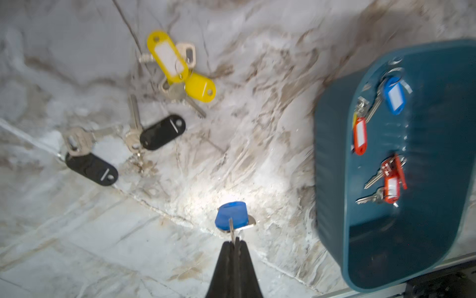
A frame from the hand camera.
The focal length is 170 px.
Which direction, left or right as seen in the image, should the red tag at pixel x=361, y=126 be nudged to get it closer to the silver key at pixel x=133, y=135? Answer in JSON.
Answer:
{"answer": "left"}
If a reach ended at the silver key at pixel x=133, y=135 instead of the red tag at pixel x=361, y=126, which way must the arm go to fix it, left or right? Answer in JSON.
Answer:
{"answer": "right"}
Reading the photo as a north-up map, which of the yellow tag at pixel x=162, y=49 or the silver key at pixel x=133, y=135 would you reach first when walking in from its northern edge? Answer in JSON.
Answer:
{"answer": "the yellow tag"}
Once the picture is rotated 180 degrees, which would have the larger top-origin y pixel value, the black-tagged key at pixel x=169, y=128 or the yellow tag at pixel x=162, y=49? Answer in JSON.
Answer:
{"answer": "the yellow tag"}
Placing a thin print of this photo face up on a lightbox and looking down, which side would the yellow tag at pixel x=162, y=49 appear on: right or left? Answer in JSON.
Answer:
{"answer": "left"}
